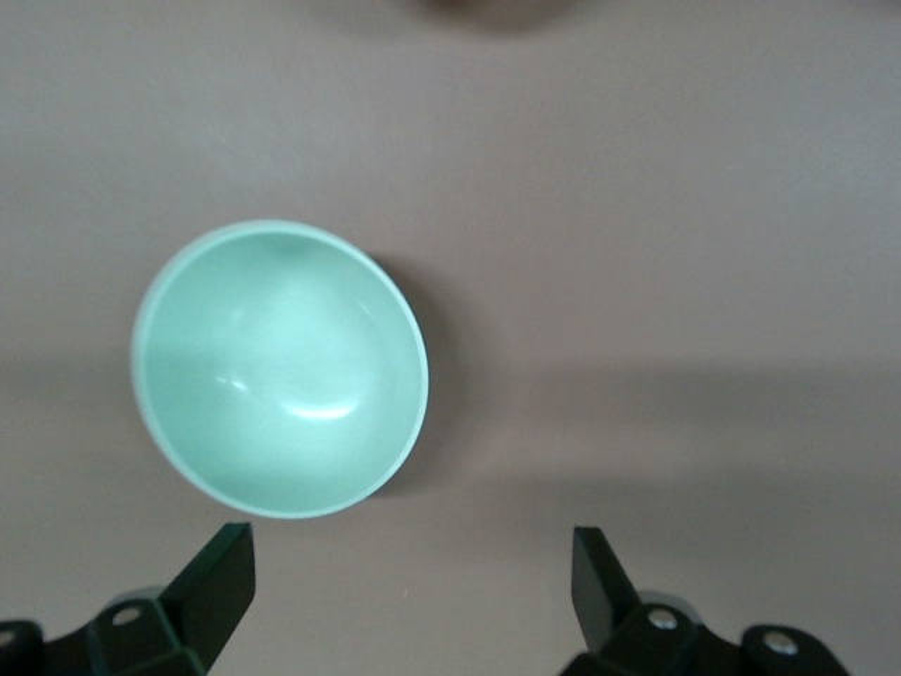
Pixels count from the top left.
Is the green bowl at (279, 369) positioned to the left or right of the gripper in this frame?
Left.
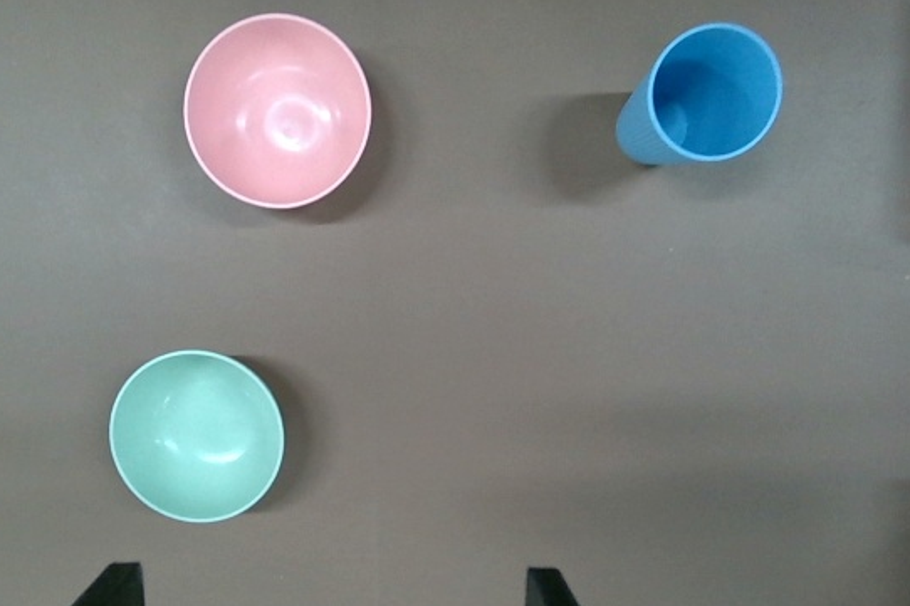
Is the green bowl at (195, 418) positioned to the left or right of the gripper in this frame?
Left.
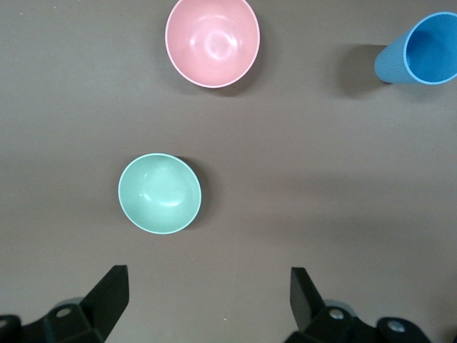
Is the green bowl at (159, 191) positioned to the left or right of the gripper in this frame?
Left.
